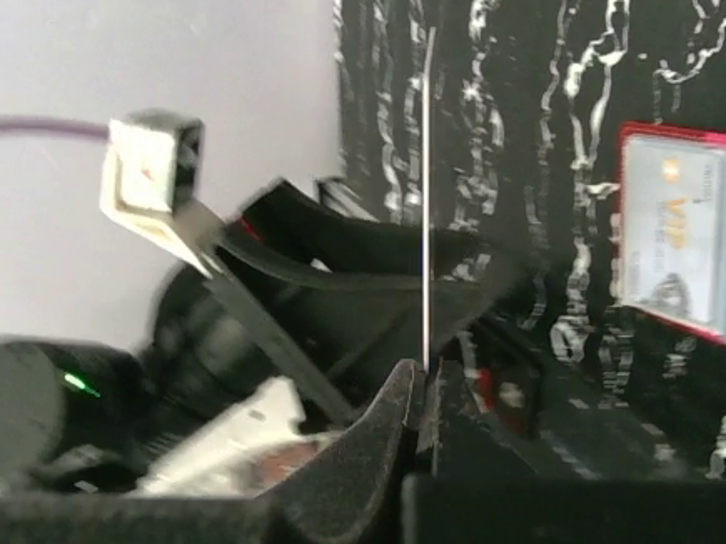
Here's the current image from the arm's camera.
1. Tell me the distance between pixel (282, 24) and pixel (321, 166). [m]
Around 0.155 metres, point to point.
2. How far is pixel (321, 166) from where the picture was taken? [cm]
Close to 82.2 centimetres.
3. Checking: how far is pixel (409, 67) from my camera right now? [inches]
Roughly 23.2 inches from the viewpoint.
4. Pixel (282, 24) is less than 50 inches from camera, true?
yes
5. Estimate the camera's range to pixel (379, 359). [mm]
Approximately 319 millimetres.
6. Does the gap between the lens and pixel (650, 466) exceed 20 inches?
no
